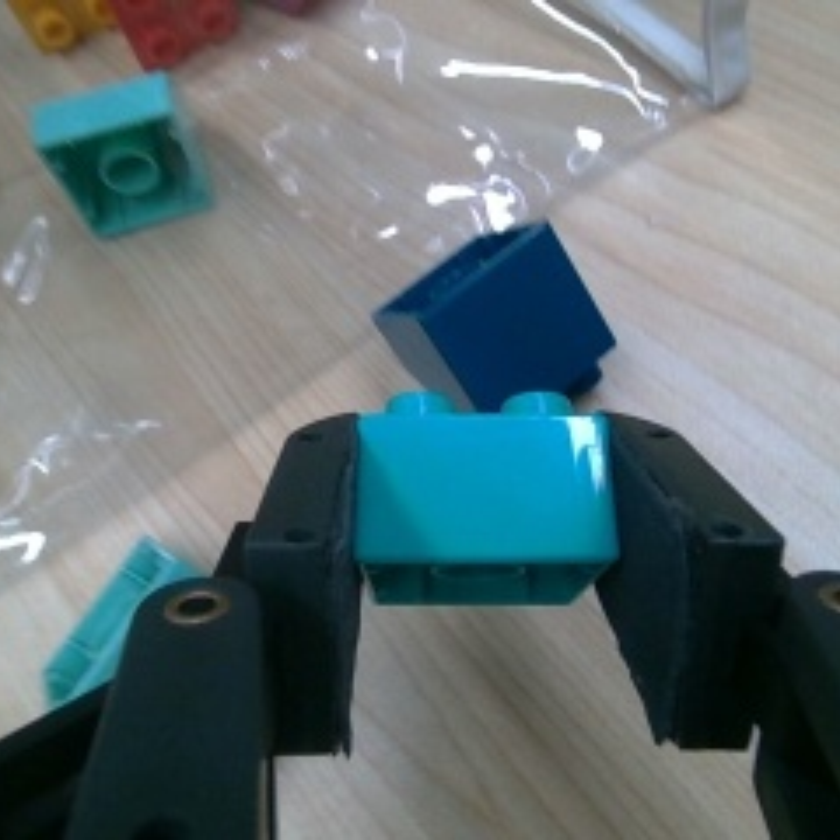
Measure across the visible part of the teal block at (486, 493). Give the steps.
True size ≈ 2.4 cm
Endpoints: (486, 414), (486, 603)
Size in the image = 603 - 414 = 189 px
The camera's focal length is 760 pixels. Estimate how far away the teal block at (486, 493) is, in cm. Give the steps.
Depth = focal length × true size / size in the image = 760 × 2.4 / 189 = 9.7 cm
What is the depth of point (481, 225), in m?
0.180
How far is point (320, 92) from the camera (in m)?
0.205
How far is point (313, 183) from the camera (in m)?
0.192
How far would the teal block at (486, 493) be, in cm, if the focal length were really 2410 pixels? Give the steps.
Depth = focal length × true size / size in the image = 2410 × 2.4 / 189 = 30.6 cm
